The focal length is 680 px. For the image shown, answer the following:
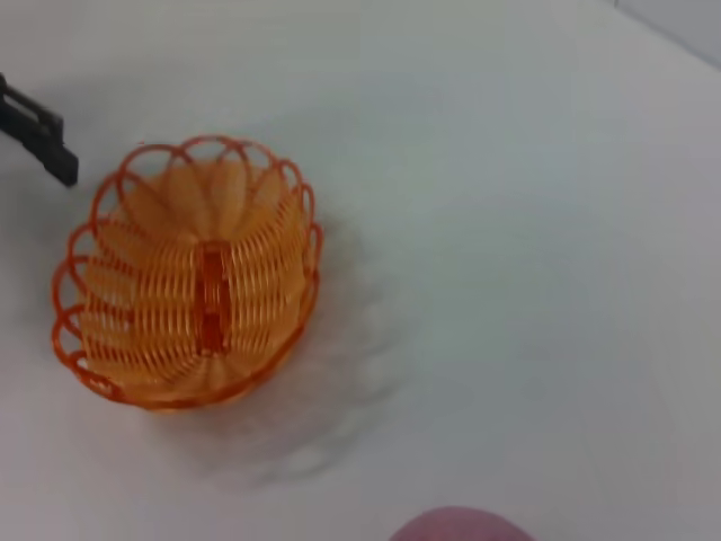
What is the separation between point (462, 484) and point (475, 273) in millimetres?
115

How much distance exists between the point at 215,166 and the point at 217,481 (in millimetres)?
181

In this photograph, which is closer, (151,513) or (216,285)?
(151,513)

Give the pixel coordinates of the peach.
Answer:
(462, 525)

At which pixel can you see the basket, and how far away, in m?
(185, 287), 0.361 m

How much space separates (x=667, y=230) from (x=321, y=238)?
185 mm

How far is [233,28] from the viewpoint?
0.555 m

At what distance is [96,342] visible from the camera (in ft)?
1.032

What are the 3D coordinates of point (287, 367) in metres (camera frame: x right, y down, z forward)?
(-0.039, 0.047, 0.331)

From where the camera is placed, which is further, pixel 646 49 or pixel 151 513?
pixel 646 49

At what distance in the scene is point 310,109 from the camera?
47.0 centimetres

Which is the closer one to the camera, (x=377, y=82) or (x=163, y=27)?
(x=377, y=82)

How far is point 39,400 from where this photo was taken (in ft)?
1.089

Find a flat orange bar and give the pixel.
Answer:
[210,299]

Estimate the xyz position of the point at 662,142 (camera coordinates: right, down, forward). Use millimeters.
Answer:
(177, -77, 412)

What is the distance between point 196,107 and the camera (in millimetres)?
485

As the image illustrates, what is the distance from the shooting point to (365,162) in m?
0.427

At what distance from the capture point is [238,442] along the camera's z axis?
30.7cm

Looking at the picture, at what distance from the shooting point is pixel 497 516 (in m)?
0.248

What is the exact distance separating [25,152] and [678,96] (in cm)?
43.3
